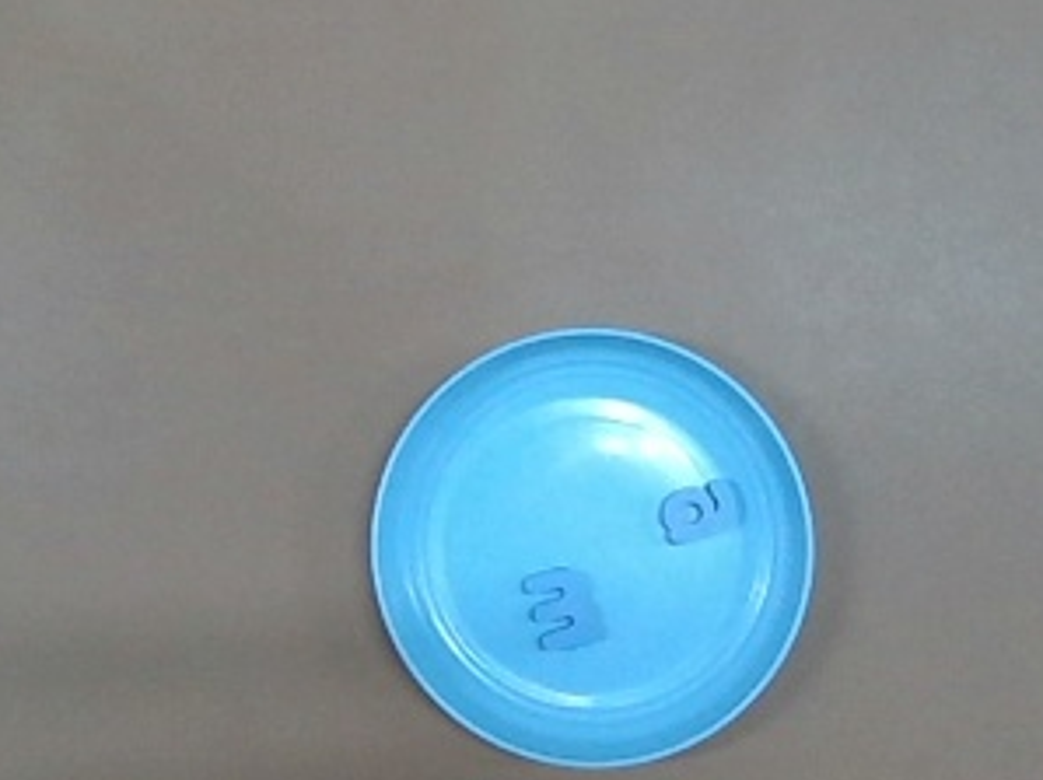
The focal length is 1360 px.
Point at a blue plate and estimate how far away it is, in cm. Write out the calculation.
Position in the image: (596, 547)
Edges: (372, 547), (813, 547)
Size in the image = 813 − 372 = 441 px
Actual size ≈ 19.8 cm
Depth = focal length × actual size / size in the image = 1360 × 19.8 / 441 = 61.1 cm
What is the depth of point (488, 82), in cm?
62.6
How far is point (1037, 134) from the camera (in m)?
0.601
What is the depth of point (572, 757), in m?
0.611
